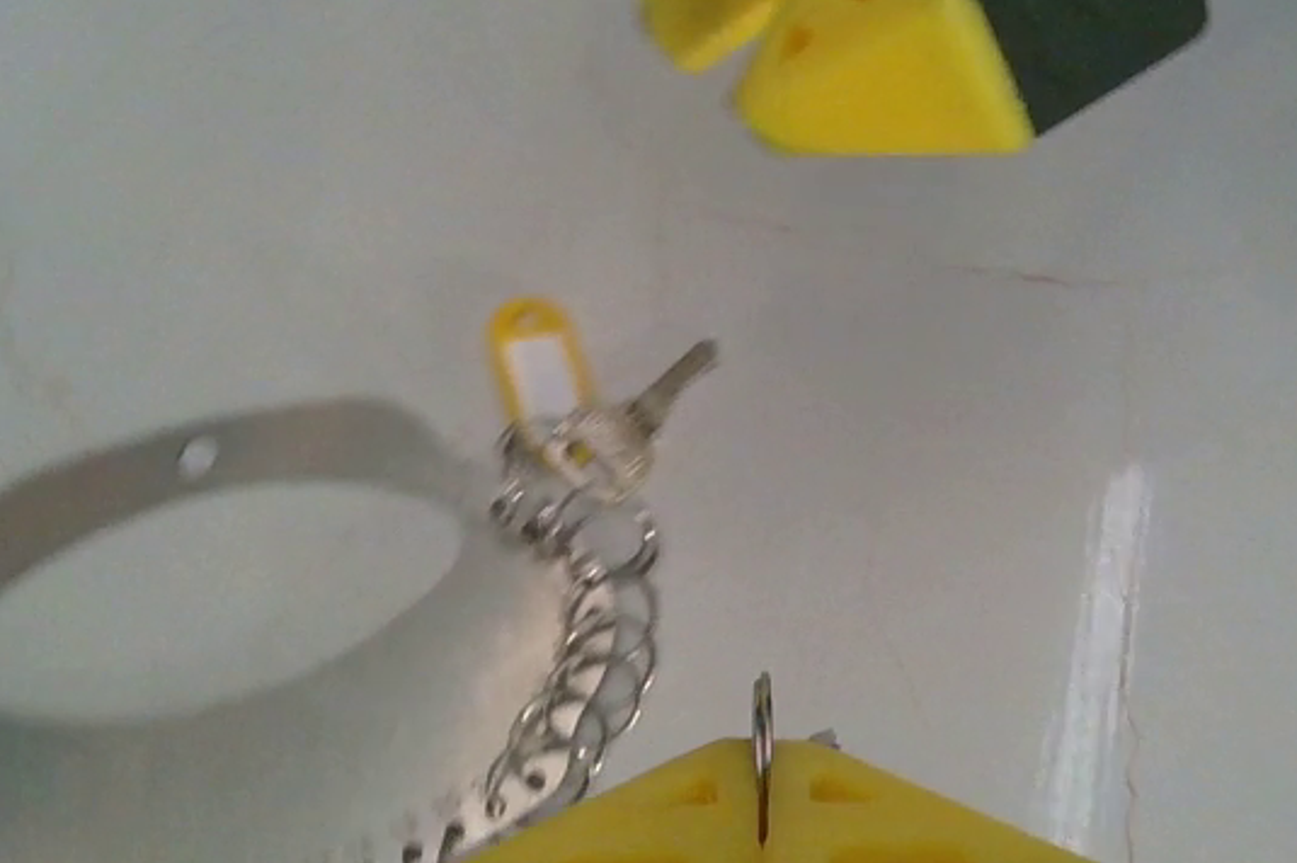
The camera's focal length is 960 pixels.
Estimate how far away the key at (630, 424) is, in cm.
25.6
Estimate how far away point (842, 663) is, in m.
0.23
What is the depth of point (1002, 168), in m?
0.28
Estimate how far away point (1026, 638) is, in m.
0.23
